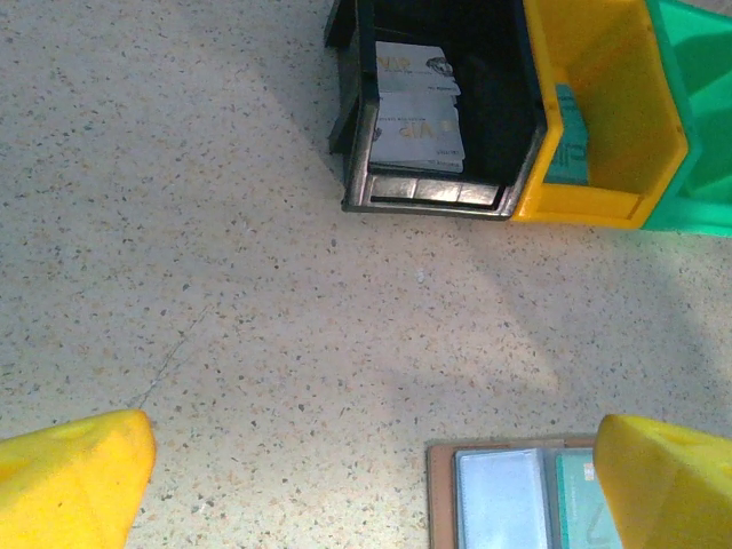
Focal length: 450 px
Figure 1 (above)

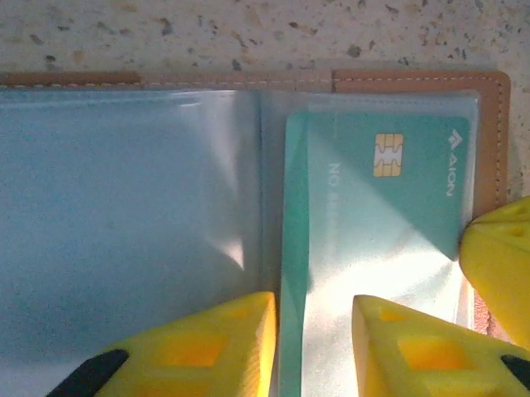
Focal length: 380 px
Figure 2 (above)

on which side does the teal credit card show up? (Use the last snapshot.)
right

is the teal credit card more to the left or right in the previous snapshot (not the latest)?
right

